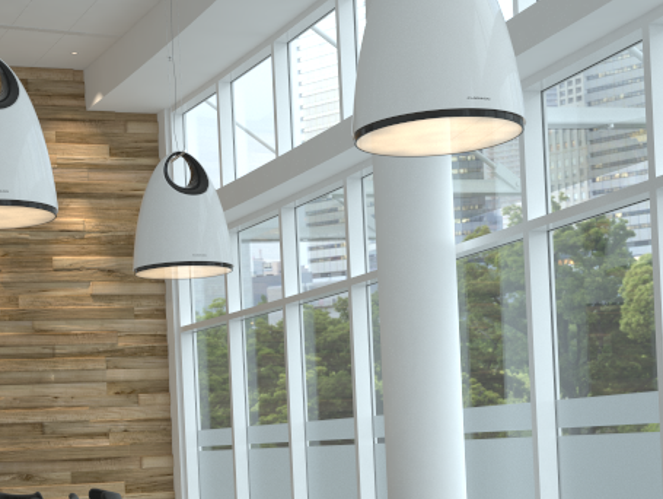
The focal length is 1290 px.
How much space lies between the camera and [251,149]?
52.2 feet

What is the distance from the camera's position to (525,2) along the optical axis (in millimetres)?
10672

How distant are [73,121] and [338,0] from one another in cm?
531

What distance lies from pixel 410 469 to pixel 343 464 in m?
3.11

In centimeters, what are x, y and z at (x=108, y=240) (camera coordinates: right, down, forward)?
(-300, -14, 1746)

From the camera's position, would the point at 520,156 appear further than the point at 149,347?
No

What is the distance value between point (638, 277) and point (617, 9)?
1.80 metres

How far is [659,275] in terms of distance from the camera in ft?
29.1

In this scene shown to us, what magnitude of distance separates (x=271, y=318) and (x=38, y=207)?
292 inches

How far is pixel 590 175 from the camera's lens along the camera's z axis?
9.93 m

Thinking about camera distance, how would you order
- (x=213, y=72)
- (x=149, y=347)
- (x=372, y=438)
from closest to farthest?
(x=372, y=438) → (x=213, y=72) → (x=149, y=347)

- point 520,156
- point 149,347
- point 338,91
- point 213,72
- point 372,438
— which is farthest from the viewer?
point 149,347

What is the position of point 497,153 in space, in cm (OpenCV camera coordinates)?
(136, -77, 1116)

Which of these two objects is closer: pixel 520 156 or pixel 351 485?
pixel 520 156

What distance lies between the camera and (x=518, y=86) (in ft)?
22.1

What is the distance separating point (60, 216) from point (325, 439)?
5.44 meters

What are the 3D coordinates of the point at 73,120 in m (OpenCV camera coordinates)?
(-3.46, -1.72, 17.55)

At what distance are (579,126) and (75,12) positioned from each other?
746cm

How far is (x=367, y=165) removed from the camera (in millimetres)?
12955

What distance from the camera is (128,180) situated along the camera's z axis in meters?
17.7

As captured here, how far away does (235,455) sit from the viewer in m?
15.7

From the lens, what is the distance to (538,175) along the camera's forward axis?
10.5 m

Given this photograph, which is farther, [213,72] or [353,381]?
[213,72]
